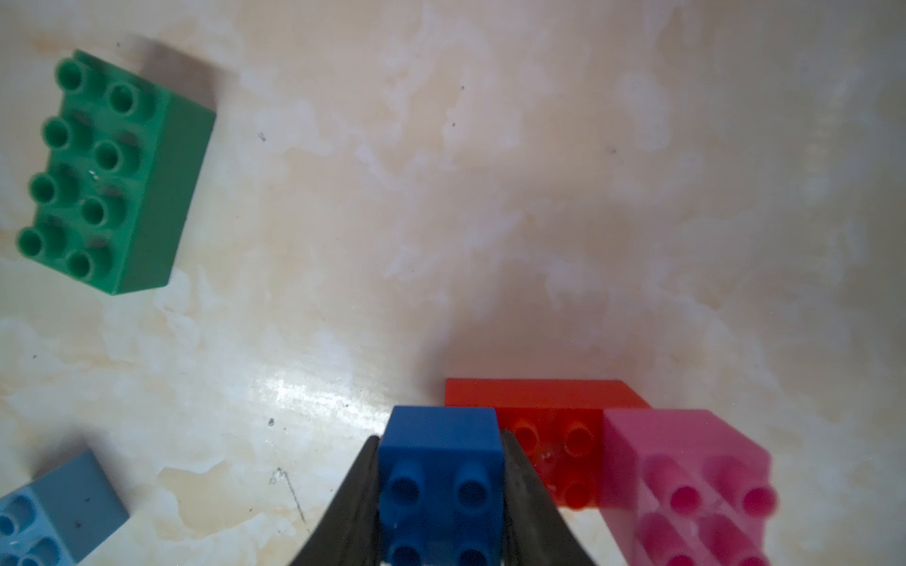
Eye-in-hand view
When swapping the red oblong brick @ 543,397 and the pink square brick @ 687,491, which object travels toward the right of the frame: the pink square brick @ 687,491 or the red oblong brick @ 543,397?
The red oblong brick
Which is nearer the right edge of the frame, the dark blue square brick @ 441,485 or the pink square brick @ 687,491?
The pink square brick
